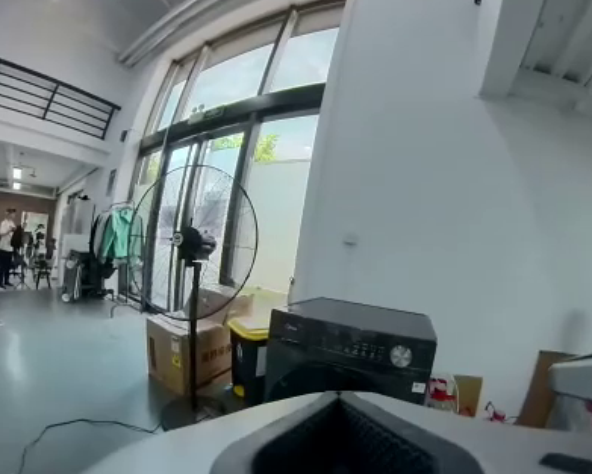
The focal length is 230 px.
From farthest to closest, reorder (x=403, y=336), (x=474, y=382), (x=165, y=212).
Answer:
(x=165, y=212)
(x=474, y=382)
(x=403, y=336)

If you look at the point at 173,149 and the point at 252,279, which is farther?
the point at 173,149

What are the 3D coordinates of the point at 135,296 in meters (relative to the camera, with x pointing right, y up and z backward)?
(-2.483, -0.794, -3.158)

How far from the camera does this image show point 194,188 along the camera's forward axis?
106.86 inches

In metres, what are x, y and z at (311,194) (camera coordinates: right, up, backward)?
(0.104, 0.303, -1.644)

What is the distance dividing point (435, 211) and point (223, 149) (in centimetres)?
232.7

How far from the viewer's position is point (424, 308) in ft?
3.84

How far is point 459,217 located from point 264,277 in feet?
5.44

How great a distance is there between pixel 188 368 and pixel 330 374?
1.13 m

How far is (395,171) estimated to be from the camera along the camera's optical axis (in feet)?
4.54

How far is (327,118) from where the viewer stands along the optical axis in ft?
5.52

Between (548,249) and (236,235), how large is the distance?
251.3 cm

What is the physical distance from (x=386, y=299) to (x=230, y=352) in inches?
49.96

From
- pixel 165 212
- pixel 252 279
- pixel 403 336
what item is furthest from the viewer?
pixel 165 212

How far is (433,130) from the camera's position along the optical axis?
4.281 ft

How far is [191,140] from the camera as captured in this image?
114.68 inches

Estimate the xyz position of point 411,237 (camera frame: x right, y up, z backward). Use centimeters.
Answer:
(69.3, 1.8, -128.1)

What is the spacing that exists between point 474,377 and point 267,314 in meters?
1.74

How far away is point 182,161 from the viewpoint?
296.5 centimetres

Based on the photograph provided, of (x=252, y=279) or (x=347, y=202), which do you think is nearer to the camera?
(x=347, y=202)

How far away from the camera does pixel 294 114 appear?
2.22 metres

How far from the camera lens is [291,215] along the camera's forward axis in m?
2.06
